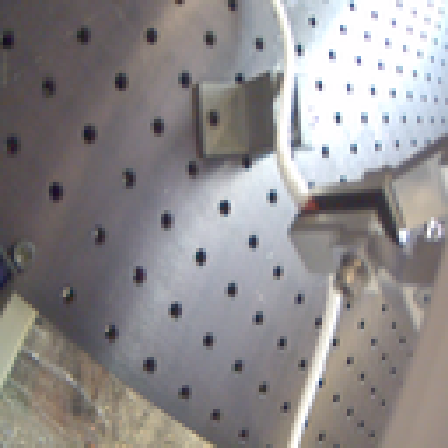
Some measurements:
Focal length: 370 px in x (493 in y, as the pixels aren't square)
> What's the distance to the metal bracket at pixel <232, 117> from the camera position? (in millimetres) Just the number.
195
